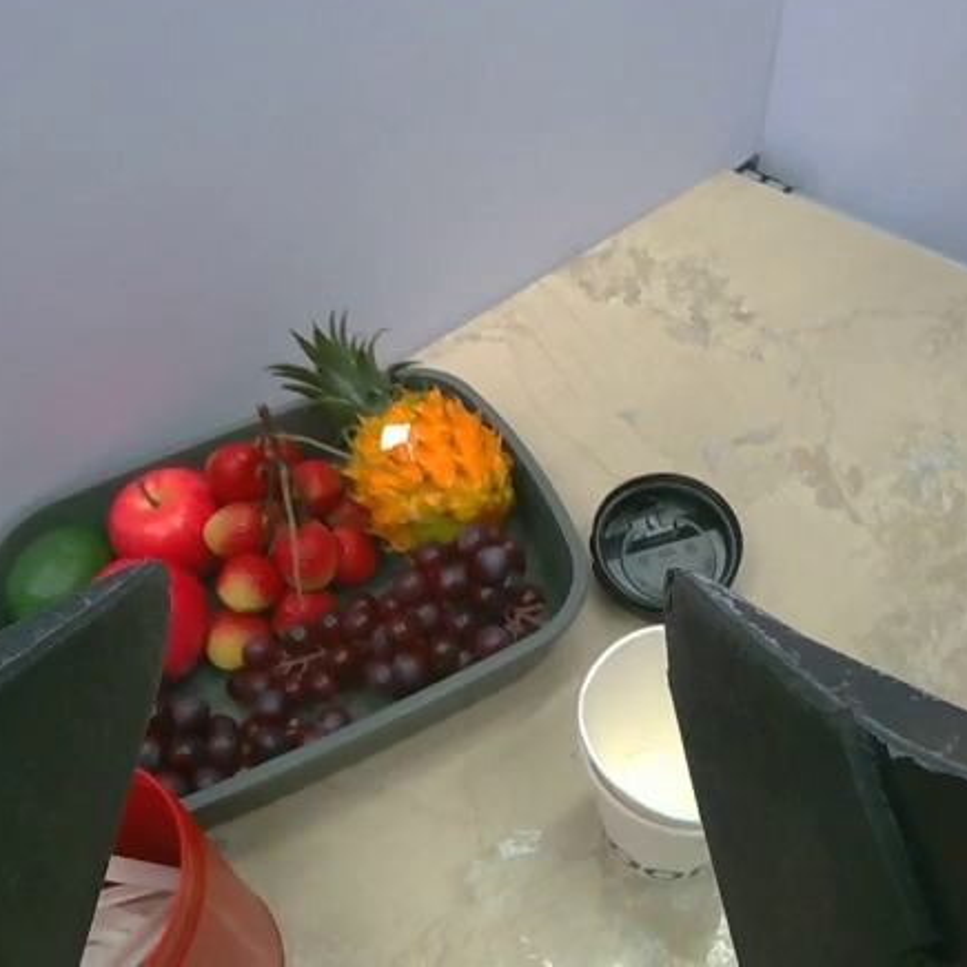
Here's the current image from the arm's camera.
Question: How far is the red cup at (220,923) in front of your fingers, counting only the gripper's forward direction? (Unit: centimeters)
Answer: Estimated 0.6 cm.

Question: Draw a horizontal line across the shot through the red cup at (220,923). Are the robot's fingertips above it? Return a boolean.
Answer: True.

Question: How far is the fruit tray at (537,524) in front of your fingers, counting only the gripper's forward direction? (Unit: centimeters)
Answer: Estimated 24.8 cm.

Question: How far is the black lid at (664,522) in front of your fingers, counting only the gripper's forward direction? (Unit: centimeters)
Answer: Estimated 25.5 cm.

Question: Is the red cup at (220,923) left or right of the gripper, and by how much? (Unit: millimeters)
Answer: Maybe 89 mm to the left.

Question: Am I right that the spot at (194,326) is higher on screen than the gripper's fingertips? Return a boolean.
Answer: True.

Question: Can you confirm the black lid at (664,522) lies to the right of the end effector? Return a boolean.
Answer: true

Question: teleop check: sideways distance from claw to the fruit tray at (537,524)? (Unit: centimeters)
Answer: Roughly 6.0 cm to the right.

